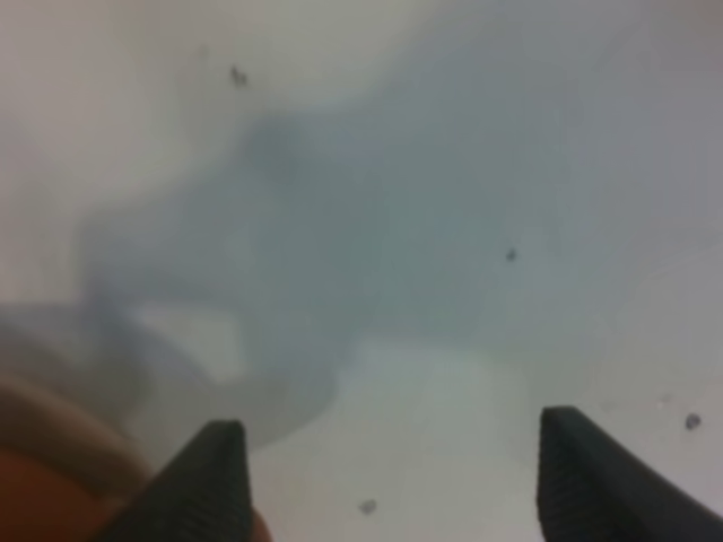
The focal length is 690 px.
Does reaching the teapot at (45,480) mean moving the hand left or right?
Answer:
left
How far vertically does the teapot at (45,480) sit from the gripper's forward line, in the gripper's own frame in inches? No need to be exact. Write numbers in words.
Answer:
down: one inch
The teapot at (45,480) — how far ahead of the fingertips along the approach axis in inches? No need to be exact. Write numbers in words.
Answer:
one inch
